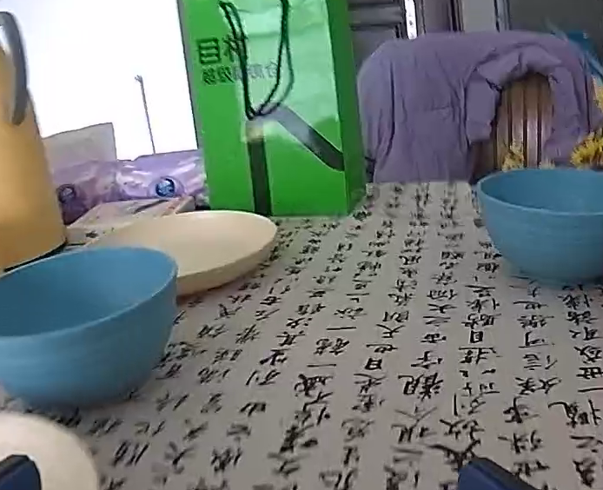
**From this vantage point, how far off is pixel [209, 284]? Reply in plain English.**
In this image, the depth of pixel [209, 284] is roughly 55.5cm.

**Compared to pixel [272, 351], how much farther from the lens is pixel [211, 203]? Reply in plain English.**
From the viewpoint, pixel [211, 203] is farther than pixel [272, 351] by approximately 34.5cm.

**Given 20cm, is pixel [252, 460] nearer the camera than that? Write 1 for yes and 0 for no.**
0

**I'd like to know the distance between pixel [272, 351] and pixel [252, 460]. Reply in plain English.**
Pixel [272, 351] and pixel [252, 460] sit about 12.6cm from each other.

